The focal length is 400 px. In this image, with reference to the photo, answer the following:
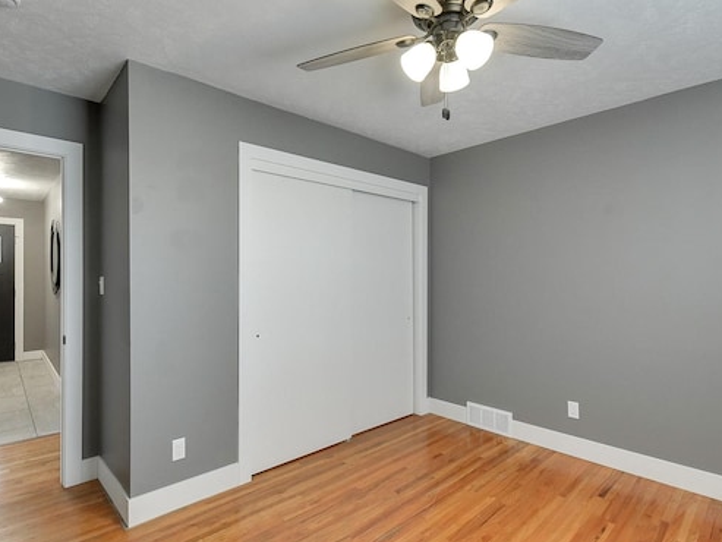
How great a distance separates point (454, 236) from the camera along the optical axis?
3770mm

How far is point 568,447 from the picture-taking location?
304 centimetres

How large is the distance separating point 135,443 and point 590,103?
3.46m

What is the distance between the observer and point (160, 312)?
2.19m

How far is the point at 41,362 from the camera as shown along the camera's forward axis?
5.74 m

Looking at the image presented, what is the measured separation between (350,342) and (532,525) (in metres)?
1.65

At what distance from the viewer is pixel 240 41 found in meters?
1.94

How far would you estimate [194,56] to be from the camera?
6.77 ft

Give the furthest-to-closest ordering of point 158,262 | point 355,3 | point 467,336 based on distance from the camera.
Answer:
point 467,336 > point 158,262 > point 355,3

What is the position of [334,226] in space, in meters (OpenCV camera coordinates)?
(-0.21, -0.35, 3.14)

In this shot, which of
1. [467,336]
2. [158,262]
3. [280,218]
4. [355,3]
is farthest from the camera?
[467,336]

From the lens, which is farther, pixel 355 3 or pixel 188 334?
pixel 188 334

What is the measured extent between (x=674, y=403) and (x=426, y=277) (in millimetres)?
2002

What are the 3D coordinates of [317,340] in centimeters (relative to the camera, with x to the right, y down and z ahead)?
(-34, 52, 303)

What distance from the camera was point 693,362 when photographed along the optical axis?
258 centimetres

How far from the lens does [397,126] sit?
3090 millimetres

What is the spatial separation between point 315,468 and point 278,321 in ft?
3.42

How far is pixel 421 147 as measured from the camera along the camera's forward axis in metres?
3.61

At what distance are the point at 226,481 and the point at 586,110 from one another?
343 cm

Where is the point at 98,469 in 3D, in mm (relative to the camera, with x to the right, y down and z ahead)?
(-1708, 1288, 2552)

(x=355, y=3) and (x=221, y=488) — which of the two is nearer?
(x=355, y=3)

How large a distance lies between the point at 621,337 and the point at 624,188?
1.02 meters

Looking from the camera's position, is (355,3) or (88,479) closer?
(355,3)
